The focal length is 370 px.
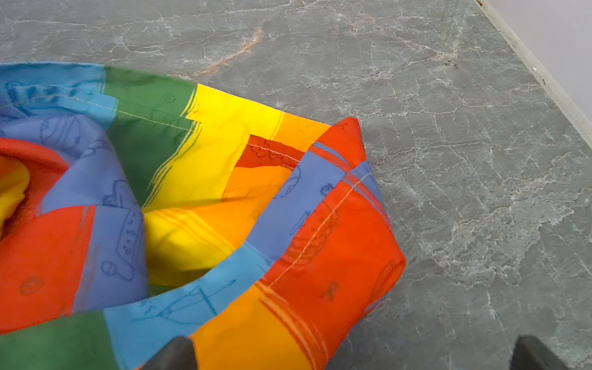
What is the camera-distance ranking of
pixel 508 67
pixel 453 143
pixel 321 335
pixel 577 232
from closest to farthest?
pixel 321 335, pixel 577 232, pixel 453 143, pixel 508 67

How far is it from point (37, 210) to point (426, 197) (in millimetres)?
179

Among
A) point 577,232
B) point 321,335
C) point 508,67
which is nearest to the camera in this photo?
point 321,335

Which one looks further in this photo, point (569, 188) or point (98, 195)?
point (569, 188)

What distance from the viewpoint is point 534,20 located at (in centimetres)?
32.7

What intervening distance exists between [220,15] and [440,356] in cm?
28.7

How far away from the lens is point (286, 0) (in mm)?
332

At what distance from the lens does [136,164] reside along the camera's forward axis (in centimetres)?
21.3

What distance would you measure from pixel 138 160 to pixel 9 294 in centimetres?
9.0

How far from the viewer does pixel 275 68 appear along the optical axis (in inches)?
10.66

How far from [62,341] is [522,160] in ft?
0.786

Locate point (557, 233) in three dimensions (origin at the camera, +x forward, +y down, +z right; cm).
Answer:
(18.9, 2.6, 14.6)

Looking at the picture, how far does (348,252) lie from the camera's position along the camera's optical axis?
5.46 inches

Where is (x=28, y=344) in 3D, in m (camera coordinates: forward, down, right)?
(0.123, 0.042, -0.075)

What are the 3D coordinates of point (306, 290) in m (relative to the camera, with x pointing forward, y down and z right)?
(0.133, 0.033, 0.005)

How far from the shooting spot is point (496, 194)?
20.4 centimetres

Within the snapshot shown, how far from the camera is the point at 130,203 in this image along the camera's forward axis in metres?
0.169

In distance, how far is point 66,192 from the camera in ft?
0.520

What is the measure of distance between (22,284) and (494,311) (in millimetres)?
186

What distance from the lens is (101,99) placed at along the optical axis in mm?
223

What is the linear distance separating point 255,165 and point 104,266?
0.085 m

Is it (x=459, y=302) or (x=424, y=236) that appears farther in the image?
(x=424, y=236)
